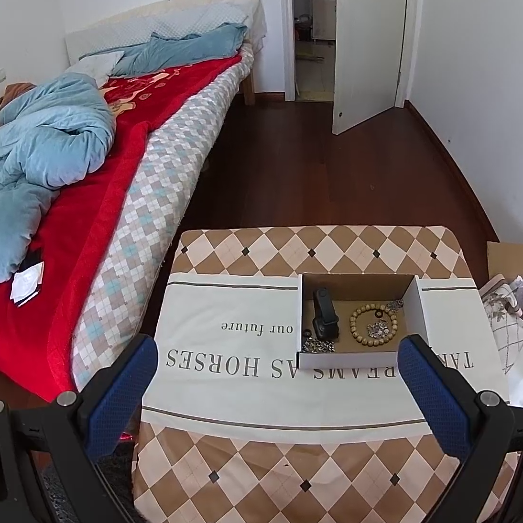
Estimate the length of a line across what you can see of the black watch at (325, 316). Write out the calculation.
Real size ≈ 7.8 cm
Edge pixels: (325, 288), (325, 341)
Size in the image = 341 - 288 = 53 px
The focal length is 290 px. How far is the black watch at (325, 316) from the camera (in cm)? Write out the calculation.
Depth = focal length · real size / size in the image = 290 · 7.8 / 53 = 42.7 cm
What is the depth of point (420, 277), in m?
0.483
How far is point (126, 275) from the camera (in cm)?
50.5
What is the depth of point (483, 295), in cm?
73.8
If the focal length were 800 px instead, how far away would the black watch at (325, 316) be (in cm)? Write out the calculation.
Depth = focal length · real size / size in the image = 800 · 7.8 / 53 = 117.7 cm
